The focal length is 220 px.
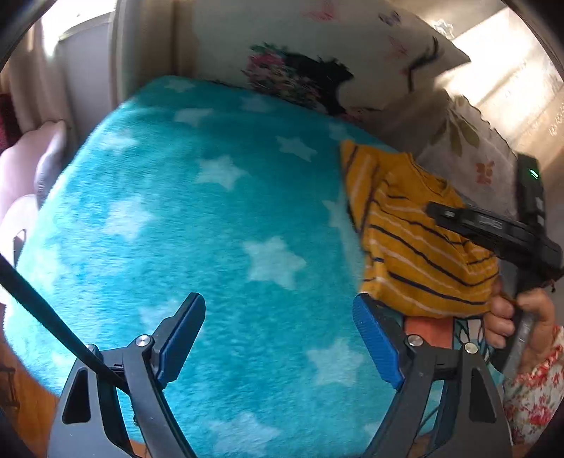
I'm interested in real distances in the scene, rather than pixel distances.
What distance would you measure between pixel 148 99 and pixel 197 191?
0.20 metres

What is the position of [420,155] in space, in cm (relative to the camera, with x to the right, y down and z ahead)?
(32.3, -18.4, 39.6)

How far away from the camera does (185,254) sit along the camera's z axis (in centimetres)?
17.7

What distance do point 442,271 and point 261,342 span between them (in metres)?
0.23

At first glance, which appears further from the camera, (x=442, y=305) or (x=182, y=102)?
(x=182, y=102)

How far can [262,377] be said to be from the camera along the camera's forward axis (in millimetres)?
151

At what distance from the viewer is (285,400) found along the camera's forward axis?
0.15 meters

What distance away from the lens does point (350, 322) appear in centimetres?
19.4

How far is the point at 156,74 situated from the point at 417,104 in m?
0.51

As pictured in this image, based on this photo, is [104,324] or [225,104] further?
[225,104]

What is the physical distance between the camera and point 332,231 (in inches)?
9.24

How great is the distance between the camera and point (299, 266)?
20.5 centimetres

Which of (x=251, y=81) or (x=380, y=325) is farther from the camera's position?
(x=251, y=81)

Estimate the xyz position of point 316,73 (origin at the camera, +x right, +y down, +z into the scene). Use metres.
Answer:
(0.050, -0.223, 0.231)

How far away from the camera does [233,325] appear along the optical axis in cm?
16.4

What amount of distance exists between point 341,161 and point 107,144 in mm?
318

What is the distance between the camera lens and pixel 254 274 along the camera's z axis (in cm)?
18.8

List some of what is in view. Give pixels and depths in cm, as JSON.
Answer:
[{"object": "orange garment", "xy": [427, 331], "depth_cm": 21.4}, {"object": "small yellow shirt", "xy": [419, 240], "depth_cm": 22.4}, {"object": "turquoise star blanket", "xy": [211, 211], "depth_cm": 20.2}]
